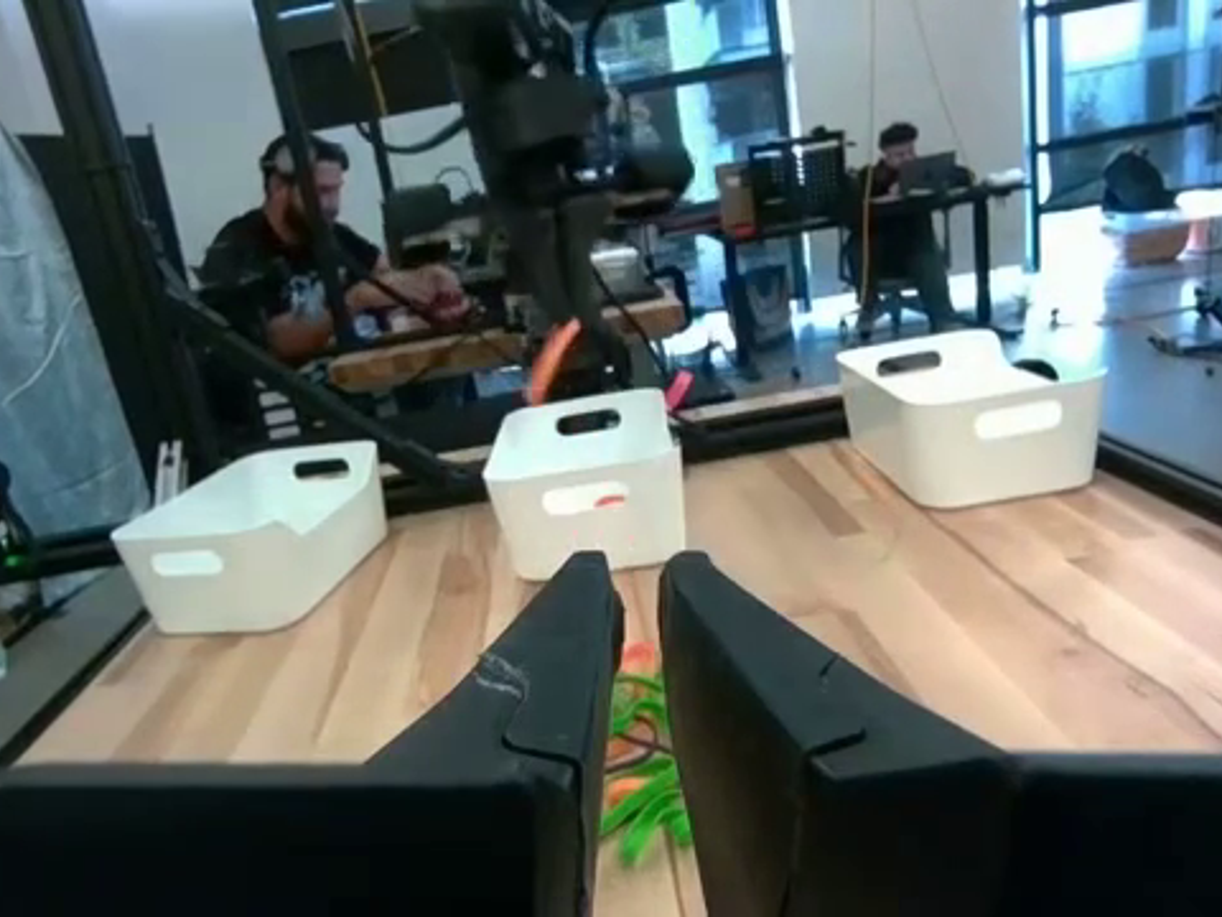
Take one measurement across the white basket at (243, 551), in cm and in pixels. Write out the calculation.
Physical size ≈ 19.6 cm
Opposite edges: (145, 602), (379, 485)
Apparent size = √((379 - 145)² + (602 - 485)²) = 262 px
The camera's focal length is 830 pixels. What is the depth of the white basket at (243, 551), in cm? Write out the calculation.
Depth = focal length × physical size / apparent size = 830 × 19.6 / 262 = 62.1 cm
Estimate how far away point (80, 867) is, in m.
0.04
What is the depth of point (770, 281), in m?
3.68
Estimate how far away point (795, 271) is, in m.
3.81
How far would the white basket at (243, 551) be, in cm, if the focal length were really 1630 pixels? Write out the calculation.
Depth = focal length × physical size / apparent size = 1630 × 19.6 / 262 = 121.9 cm
